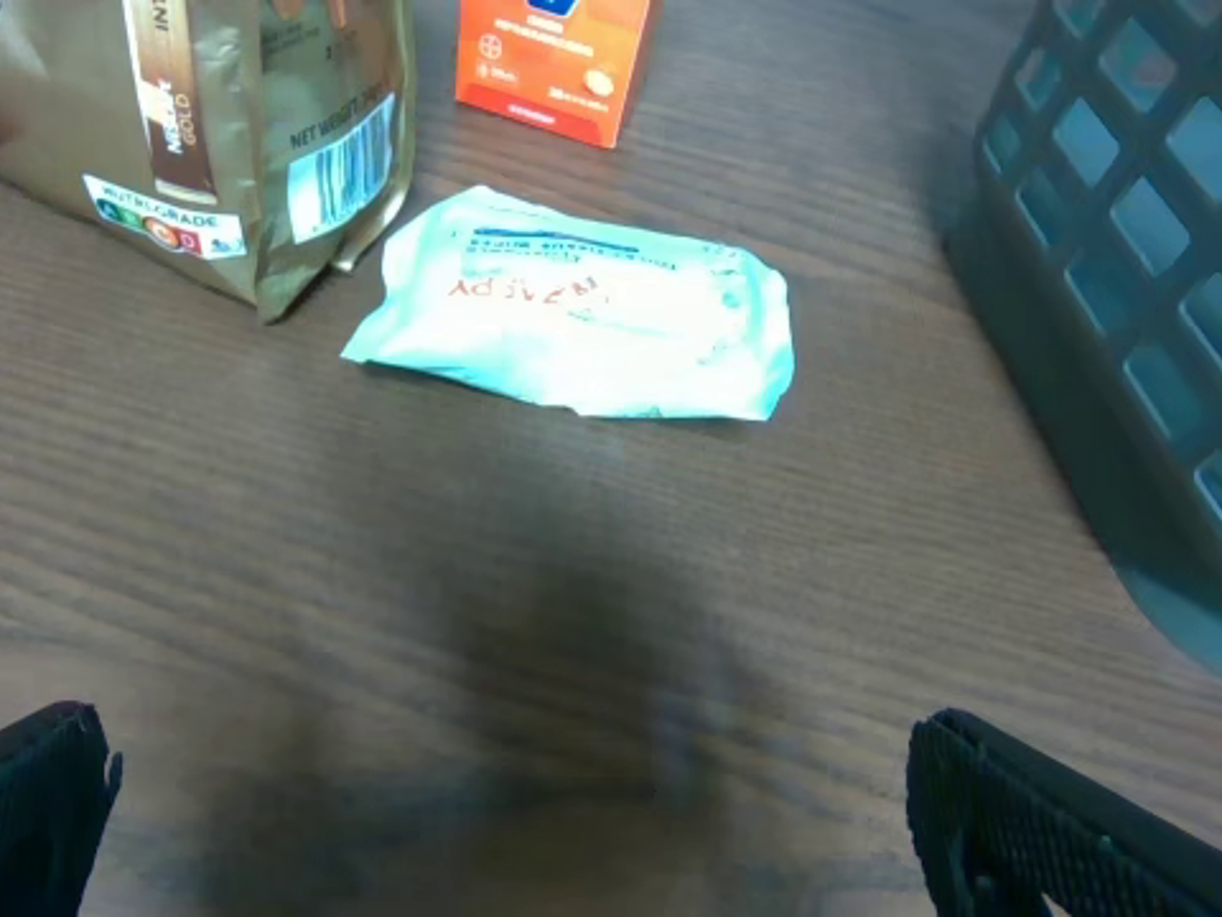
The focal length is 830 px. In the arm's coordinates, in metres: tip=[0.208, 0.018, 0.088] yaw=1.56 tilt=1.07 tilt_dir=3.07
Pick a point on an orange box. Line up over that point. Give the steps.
Orange box: pixel (548, 52)
Spot straight below the gripper: (450, 882)
Offset right in the image: about 0.020 m
Offset up in the image: about 0.269 m
Image right, in the arm's axes = (cos(yaw), sin(yaw)) = (cos(1.56), sin(1.56)) = (0.011, 1.000)
Image up, in the arm's axes = (-sin(yaw), cos(yaw)) = (-1.000, 0.011)
Move = offset right * image right + offset up * image up = 0.020 * (0.011, 1.000) + 0.269 * (-1.000, 0.011) = (-0.269, 0.023) m
Goal = tip + move = (0.208, 0.018) + (-0.269, 0.023) = (-0.061, 0.041) m
Length of the move = sqrt((-0.269)^2 + 0.023^2) = 0.270 m
Lined up before the move (within 0.02 m)? 0.270 >= 0.02, so no
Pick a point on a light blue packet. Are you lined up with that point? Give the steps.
Light blue packet: pixel (607, 319)
Spot straight below the gripper: (450, 882)
Offset right in the image: about 0.035 m
Offset up in the image: about 0.140 m
Image right, in the arm's axes = (cos(yaw), sin(yaw)) = (cos(1.56), sin(1.56)) = (0.011, 1.000)
Image up, in the arm's axes = (-sin(yaw), cos(yaw)) = (-1.000, 0.011)
Move = offset right * image right + offset up * image up = 0.035 * (0.011, 1.000) + 0.140 * (-1.000, 0.011) = (-0.140, 0.037) m
Goal = tip + move = (0.208, 0.018) + (-0.140, 0.037) = (0.068, 0.055) m
Length of the move = sqrt((-0.140)^2 + 0.037^2) = 0.145 m
Lined up (within 0.02 m)? 0.145 >= 0.02, so no
